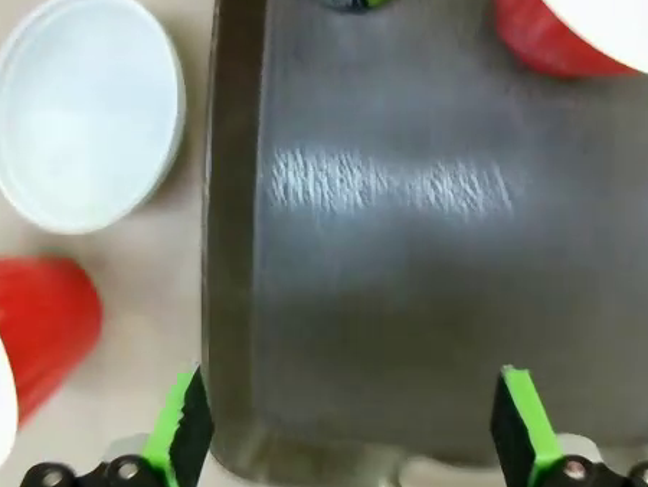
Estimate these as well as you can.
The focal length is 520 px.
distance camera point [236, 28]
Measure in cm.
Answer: Roughly 23.3 cm.
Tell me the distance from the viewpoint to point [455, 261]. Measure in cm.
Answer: The depth is 25.0 cm.
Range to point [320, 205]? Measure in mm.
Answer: Estimated at 255 mm.
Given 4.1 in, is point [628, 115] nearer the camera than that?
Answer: No.
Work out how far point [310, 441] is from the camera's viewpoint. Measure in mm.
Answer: It's about 274 mm away.
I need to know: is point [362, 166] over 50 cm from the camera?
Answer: No.
